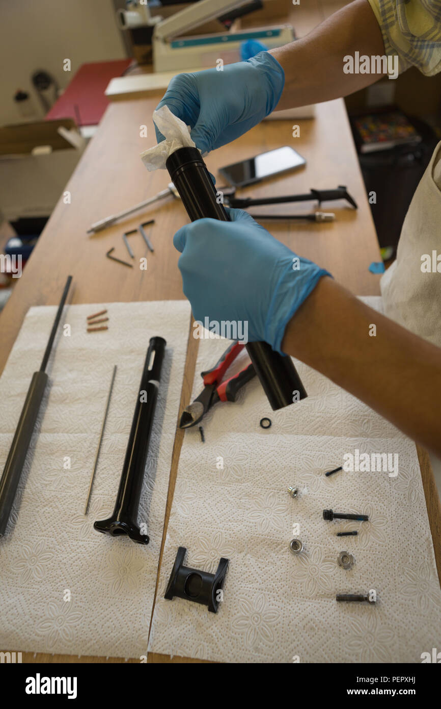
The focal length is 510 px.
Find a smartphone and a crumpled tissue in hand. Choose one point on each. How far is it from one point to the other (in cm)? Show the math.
Smartphone: at (263, 167), depth: about 89.1 cm
Crumpled tissue in hand: at (170, 141), depth: about 48.8 cm
Gap across the image: about 17.4 cm
Depth gap = 89.1 - 48.8 = 40.3 cm
Distance = sqrt(gap across the image^2 + depth gap^2) = sqrt(17.4^2 + 40.3^2) = 43.9 cm
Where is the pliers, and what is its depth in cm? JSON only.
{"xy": [217, 386], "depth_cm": 62.3}
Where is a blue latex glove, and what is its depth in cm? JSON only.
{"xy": [243, 276], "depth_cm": 46.0}
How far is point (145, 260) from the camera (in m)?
0.799
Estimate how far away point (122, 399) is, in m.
0.645
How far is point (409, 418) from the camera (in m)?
0.400
